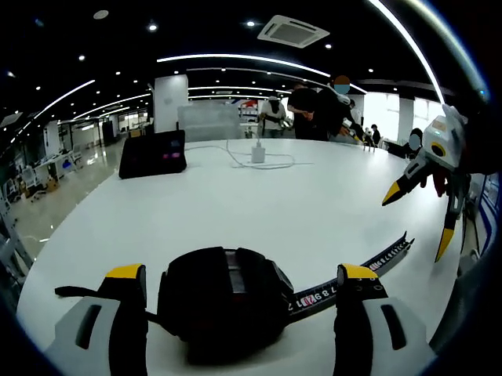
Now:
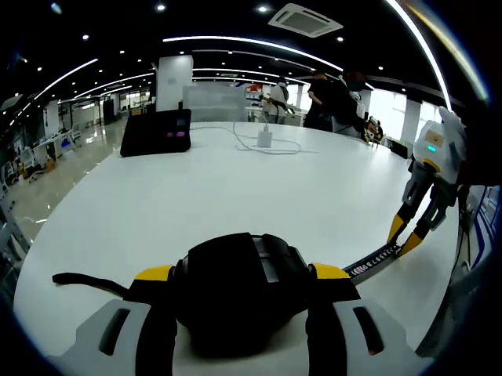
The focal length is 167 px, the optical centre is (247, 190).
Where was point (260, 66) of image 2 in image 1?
[253, 82]
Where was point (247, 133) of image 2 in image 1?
[241, 150]
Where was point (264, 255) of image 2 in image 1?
[234, 268]
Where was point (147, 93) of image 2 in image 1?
[145, 114]
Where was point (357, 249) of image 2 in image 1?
[354, 257]
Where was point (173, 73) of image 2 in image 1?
[169, 93]
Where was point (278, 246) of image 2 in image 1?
[252, 259]
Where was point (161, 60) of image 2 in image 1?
[157, 81]
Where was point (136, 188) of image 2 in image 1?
[133, 209]
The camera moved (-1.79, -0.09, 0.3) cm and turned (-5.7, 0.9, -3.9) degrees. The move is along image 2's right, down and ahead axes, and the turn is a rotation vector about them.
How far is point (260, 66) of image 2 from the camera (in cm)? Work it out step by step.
Same point in image 1: (253, 82)
Lens distortion: too large to triangulate
Depth by eye ~ 487.8 cm
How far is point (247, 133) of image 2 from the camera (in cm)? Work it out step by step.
Same point in image 1: (241, 150)
Lens distortion: small
Corrected for the turn = (241, 150) rotated by (5.7, -0.9, 3.9) degrees = (242, 132)
Shift in x = 242 - 247 = -5 px, too small to triangulate
Depth by eye ~ 73.8 cm
